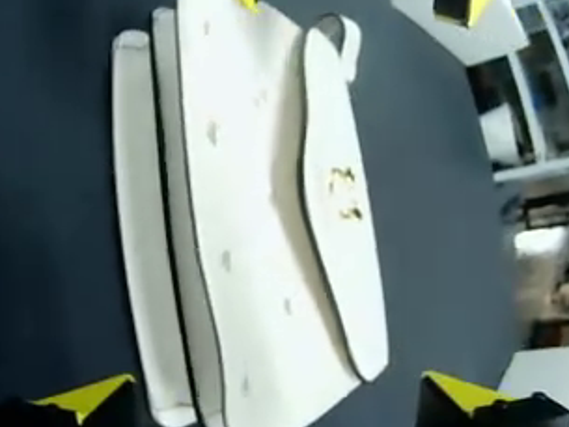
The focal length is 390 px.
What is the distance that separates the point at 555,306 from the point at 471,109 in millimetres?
3587

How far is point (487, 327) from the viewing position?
517 millimetres

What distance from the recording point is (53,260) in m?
0.139

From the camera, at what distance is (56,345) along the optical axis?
133 millimetres

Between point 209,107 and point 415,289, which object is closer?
point 209,107

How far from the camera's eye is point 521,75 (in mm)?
2243

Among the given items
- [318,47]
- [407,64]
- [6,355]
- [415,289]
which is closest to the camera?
[6,355]

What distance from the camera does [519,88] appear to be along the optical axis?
7.423 ft

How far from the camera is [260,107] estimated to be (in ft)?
0.552

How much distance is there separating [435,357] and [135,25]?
391 mm

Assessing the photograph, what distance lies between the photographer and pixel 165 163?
17.7 cm

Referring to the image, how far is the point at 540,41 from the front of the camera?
7.083ft

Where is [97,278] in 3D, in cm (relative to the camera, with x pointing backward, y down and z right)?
(-15.2, 2.7, -7.9)

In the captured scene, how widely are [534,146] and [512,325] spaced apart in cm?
203.8

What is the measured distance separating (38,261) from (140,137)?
0.245 feet

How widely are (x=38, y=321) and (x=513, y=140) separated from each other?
2.638 m

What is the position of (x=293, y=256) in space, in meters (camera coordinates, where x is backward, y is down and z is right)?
(-0.166, 0.018, 0.004)

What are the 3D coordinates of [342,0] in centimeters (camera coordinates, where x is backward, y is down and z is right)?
(-36.1, -21.8, 5.9)

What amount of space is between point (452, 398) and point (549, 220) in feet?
9.403

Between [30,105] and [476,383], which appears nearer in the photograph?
[30,105]

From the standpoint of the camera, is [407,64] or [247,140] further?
[407,64]

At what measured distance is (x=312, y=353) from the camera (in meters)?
0.162

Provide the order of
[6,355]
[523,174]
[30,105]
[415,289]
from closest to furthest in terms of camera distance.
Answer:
[6,355] → [30,105] → [415,289] → [523,174]
